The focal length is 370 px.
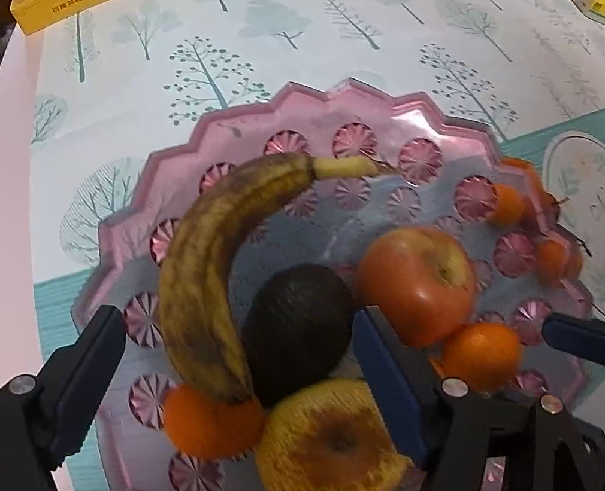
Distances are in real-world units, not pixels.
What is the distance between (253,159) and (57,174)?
18.2cm

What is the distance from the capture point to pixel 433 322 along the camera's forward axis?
6.82 inches

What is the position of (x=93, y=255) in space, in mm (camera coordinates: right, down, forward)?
(-145, 9, 228)

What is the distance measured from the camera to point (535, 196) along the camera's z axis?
0.629 feet

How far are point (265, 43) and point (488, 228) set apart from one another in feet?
0.832

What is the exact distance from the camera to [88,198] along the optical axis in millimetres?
242

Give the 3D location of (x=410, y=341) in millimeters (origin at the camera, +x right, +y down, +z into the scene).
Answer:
(57, 49, 181)

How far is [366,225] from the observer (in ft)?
0.770

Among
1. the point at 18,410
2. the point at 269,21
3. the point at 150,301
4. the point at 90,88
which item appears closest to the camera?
the point at 18,410

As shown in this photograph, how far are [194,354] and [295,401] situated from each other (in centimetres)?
5.1

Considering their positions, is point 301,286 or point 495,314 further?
point 495,314

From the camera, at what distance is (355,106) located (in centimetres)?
20.9

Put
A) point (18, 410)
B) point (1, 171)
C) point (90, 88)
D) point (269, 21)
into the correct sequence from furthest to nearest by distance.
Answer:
point (269, 21) > point (90, 88) > point (1, 171) > point (18, 410)

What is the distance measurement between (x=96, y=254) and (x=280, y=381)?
158 mm

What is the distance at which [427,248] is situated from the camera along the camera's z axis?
181mm

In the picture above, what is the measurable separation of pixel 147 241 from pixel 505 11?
527 millimetres

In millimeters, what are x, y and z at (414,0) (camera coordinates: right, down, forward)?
(149, -286, 358)

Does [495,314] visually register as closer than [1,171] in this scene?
Yes

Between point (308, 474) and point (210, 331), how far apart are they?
0.072m

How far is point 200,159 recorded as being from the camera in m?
0.193

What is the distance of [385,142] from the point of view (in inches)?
8.65

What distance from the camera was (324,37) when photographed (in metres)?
0.317

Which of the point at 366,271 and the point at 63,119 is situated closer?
the point at 366,271
